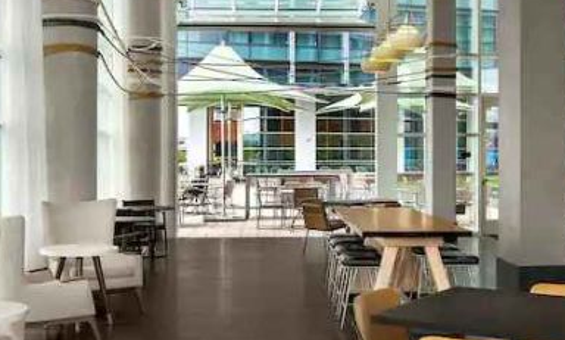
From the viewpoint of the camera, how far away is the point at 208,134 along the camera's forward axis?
18.3 metres

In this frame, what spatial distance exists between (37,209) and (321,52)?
10.0m

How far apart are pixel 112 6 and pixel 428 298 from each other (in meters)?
9.14

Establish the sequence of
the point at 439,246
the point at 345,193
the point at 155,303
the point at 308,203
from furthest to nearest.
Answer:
the point at 345,193
the point at 308,203
the point at 155,303
the point at 439,246

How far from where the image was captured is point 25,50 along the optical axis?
23.2 ft

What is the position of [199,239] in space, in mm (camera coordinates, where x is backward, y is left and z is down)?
(-13510, 1283, 1078)

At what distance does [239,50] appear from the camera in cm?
1679

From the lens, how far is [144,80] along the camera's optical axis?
12.4 metres

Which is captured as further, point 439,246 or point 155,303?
point 155,303

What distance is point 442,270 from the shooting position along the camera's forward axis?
658 cm

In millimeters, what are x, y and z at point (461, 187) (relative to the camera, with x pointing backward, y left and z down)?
(-14637, -3064, 301)

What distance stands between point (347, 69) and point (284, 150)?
2.25 m

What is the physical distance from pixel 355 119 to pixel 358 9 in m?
2.10

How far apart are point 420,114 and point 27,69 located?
8931mm

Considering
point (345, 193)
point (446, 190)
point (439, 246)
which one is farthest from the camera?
point (345, 193)

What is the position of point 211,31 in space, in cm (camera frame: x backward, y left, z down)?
(-1693, 136, -267)

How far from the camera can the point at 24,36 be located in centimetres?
705

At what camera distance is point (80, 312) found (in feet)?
20.7

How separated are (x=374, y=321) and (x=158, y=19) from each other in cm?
966

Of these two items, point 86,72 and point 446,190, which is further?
point 446,190

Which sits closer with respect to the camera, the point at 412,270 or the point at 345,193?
the point at 412,270

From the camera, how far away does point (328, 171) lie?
16815mm

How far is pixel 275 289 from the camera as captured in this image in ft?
28.4
